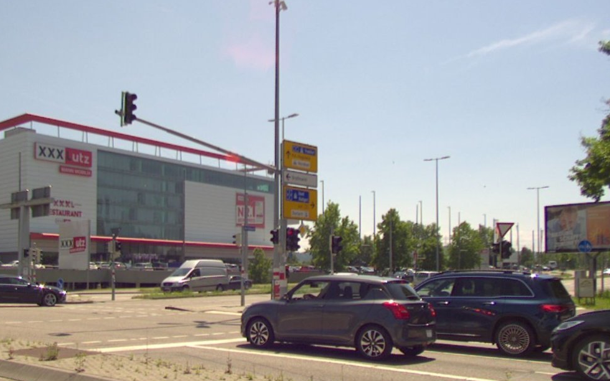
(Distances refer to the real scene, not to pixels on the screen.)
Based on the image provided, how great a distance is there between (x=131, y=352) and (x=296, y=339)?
3.12 metres

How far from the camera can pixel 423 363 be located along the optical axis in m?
10.8

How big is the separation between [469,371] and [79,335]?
27.0 feet

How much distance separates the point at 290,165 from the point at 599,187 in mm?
14070

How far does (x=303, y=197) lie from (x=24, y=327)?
453 inches

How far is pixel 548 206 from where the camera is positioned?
4036 cm

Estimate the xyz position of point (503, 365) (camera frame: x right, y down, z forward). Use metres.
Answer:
(3.31, 2.90, 10.92)

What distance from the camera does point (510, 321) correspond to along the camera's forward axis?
12.8 m

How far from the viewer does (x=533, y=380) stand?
9026mm

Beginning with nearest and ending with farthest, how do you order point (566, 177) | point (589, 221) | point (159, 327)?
point (159, 327) → point (566, 177) → point (589, 221)

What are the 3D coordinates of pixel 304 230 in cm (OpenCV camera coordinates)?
(-9, 145, 2348)

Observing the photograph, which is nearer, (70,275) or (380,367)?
(380,367)

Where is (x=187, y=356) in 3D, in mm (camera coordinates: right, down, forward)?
(-1964, 2681, 10019)

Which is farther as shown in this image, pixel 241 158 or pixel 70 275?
pixel 70 275

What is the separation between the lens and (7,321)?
56.2ft

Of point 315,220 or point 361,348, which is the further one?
point 315,220

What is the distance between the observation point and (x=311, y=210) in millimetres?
23919

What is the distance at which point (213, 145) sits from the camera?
1993cm

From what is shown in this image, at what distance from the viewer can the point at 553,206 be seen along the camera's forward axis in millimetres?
40140

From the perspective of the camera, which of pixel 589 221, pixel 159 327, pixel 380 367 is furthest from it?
pixel 589 221

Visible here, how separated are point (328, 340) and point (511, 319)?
13.3ft

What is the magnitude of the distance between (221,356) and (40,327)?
7.69 m

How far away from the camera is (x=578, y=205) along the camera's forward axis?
39521 millimetres
